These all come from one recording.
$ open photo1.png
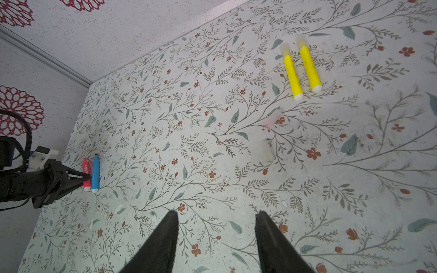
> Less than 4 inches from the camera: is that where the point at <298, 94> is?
No
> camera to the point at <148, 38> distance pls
Its depth is about 23.5 inches.
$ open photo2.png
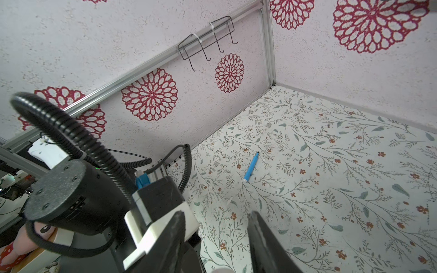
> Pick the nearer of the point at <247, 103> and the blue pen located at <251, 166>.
Pretty sure it's the blue pen located at <251, 166>.
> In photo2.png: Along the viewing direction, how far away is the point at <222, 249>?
About 16.2 inches from the camera.
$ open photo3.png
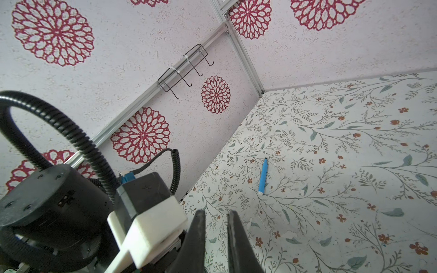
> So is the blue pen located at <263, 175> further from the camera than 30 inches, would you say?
No
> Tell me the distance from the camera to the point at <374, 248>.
Its depth is about 10.0 inches.
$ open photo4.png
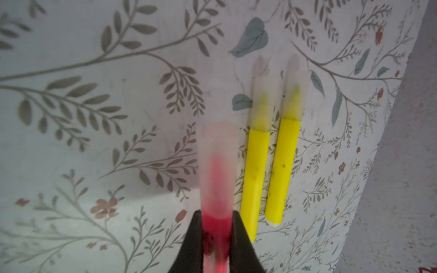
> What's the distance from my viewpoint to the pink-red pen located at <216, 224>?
Maybe 2.8 inches.
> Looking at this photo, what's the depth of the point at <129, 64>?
3.0 inches or so.
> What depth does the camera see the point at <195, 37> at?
Close to 3.4 inches.
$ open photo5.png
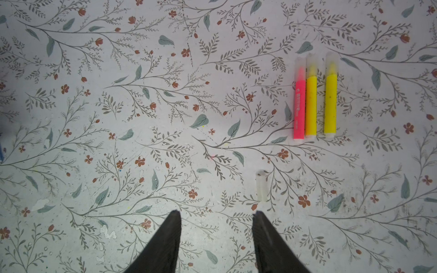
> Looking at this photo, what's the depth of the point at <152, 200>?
Somewhere near 10.0 inches.
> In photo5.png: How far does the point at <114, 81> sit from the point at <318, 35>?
approx 15.0 inches
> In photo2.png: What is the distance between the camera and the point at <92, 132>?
That's 21.8 inches.
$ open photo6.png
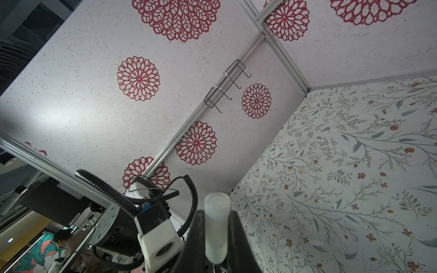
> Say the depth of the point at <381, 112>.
Depth: 17.7 inches.
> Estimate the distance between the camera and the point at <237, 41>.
Its depth is about 28.7 inches.
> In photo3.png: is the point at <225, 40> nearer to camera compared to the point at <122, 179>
No
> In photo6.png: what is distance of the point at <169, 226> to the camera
Roughly 6.3 inches from the viewpoint.
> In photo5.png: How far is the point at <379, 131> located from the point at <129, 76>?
Somewhere around 17.5 inches.
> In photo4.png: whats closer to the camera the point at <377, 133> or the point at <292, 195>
The point at <292, 195> is closest.
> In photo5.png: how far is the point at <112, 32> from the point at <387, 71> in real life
They're about 19.9 inches apart.
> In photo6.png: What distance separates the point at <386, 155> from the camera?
Depth: 14.8 inches.
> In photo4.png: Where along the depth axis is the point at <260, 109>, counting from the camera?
I'd estimate 4.4 inches.
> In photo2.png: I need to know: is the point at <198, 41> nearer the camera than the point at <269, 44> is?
Yes
